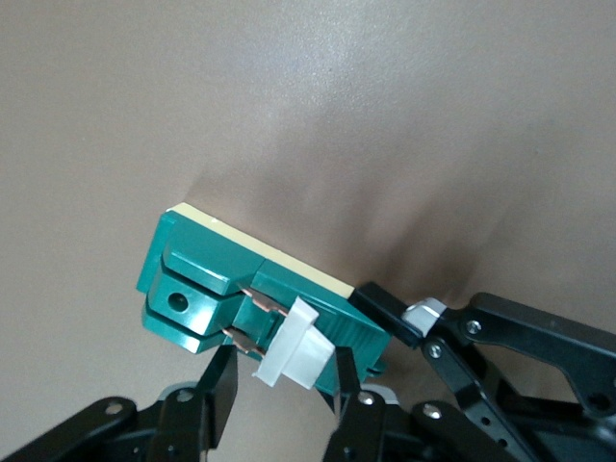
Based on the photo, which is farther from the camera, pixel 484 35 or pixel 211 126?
pixel 211 126

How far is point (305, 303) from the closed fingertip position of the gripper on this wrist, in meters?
0.032

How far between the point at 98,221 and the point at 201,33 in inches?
4.36

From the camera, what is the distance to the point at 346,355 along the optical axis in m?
0.145

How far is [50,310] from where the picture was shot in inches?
8.61

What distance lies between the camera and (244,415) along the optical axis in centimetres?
22.0

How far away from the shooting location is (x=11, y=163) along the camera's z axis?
0.196 m

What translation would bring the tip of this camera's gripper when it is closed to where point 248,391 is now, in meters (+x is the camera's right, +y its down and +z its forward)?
(-0.025, 0.032, 0.051)

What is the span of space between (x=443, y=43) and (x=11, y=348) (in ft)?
0.971

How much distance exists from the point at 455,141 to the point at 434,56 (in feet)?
0.120

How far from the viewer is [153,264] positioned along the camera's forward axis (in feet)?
0.563

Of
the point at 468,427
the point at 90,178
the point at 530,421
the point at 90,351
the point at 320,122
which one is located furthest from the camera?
the point at 90,351

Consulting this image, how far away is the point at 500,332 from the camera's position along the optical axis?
13.8cm

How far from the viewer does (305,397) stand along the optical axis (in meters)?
0.210

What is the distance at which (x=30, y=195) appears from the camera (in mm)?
200

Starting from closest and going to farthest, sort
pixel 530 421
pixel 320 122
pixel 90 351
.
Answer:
pixel 530 421, pixel 320 122, pixel 90 351

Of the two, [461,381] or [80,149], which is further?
[80,149]

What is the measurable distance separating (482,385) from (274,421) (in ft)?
0.414

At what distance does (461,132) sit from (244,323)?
0.420 feet

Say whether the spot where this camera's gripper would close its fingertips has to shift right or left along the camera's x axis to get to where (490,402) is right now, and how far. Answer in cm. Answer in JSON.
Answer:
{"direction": "right", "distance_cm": 7.9}

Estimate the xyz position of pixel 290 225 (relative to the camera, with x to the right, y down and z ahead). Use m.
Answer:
(-0.010, -0.003, 0.184)

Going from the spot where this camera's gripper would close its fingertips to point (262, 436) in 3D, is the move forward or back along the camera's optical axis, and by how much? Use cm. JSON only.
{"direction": "forward", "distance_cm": 5.8}

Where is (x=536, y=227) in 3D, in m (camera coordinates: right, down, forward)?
(0.103, -0.002, 0.168)

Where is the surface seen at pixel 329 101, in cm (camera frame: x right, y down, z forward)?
(0.9, -5.8, 16.6)

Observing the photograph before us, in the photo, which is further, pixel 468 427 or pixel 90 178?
pixel 90 178

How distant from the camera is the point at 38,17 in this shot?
17.3cm
